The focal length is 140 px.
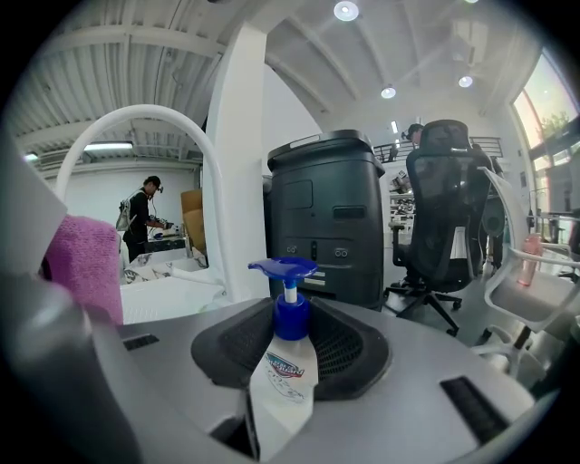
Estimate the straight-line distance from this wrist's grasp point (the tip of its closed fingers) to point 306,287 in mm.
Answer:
551

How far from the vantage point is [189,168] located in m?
2.802

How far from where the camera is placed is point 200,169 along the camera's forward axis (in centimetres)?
190.8

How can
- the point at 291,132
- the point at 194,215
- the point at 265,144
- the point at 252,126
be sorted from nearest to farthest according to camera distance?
the point at 252,126
the point at 194,215
the point at 265,144
the point at 291,132

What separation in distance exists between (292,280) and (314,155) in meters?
0.572

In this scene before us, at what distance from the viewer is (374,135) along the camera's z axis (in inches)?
162.00

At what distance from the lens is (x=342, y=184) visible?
0.502 m

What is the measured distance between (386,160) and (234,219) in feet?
19.057

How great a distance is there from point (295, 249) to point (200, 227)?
4.324ft

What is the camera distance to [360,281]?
1.651 feet

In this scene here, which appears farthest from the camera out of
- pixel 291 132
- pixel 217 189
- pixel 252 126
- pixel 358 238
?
pixel 291 132

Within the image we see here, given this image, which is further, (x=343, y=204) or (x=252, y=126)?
(x=252, y=126)

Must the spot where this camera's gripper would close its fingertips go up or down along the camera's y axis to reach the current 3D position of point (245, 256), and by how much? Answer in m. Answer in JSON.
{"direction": "down", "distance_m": 0.058}

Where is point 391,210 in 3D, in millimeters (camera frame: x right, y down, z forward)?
(3581, -738, 4196)

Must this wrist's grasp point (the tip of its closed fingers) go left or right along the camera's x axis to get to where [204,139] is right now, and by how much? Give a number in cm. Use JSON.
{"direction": "left", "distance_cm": 8.9}

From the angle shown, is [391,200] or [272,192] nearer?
[272,192]

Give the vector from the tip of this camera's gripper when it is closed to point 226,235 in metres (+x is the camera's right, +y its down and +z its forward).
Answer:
(-0.067, -0.049, 0.044)

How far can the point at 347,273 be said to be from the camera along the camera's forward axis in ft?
1.700

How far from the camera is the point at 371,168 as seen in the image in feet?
1.569

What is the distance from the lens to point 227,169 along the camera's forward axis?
51.4 cm

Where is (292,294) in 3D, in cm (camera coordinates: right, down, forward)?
(0.2, 4.6, 9.6)

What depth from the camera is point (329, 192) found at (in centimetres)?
52.5

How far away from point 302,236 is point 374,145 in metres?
5.904

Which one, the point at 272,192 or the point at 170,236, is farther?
the point at 170,236

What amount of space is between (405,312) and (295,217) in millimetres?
904

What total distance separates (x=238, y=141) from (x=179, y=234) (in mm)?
1861

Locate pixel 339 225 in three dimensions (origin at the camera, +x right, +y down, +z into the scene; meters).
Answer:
(0.193, -0.025, 0.518)
